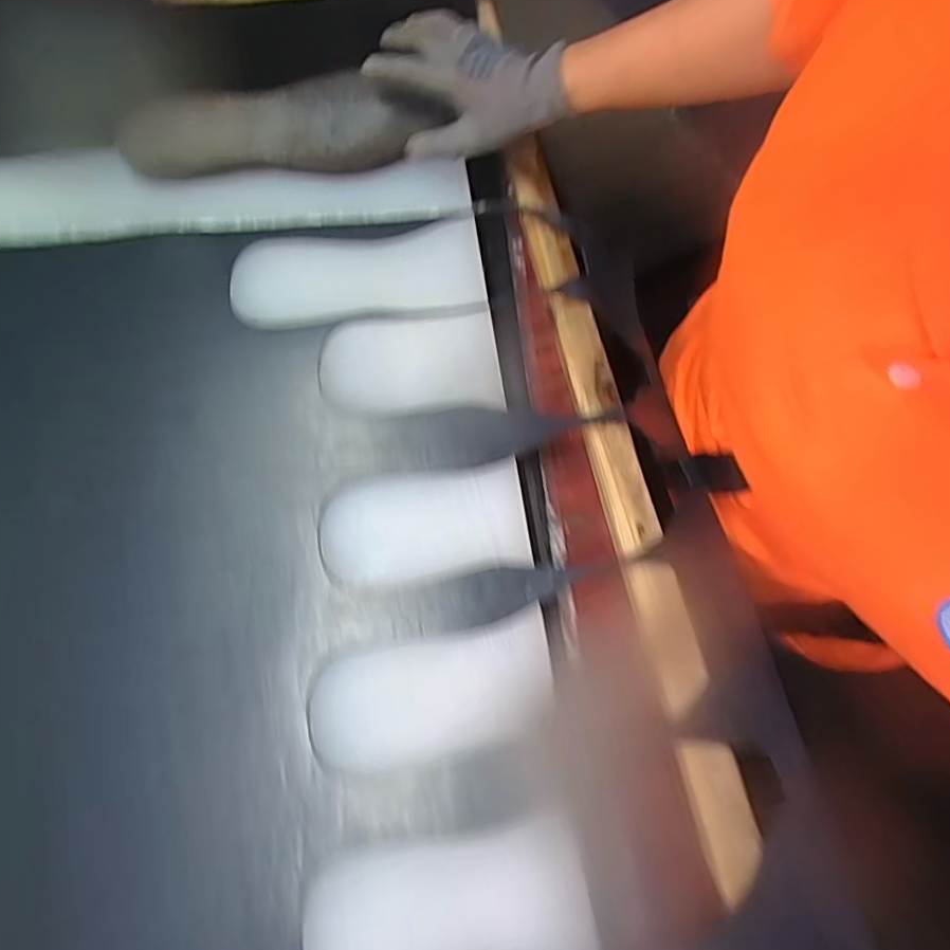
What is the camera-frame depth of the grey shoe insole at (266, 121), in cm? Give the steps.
Edge pixels: (124, 157), (449, 108)
Real span across the view ≈ 28.6 cm
Span in the image = √((449 − 124)² + (157 − 108)²) = 329 px
Focal length ≈ 620 px
Depth = focal length × real span ÷ span in the image = 620 × 28.6 ÷ 329 = 53.9 cm
